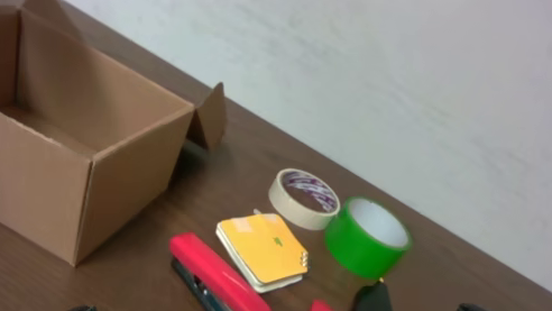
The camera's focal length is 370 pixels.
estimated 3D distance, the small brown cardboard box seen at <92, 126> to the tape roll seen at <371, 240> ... 0.311 m.
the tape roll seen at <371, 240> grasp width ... 0.080 m.
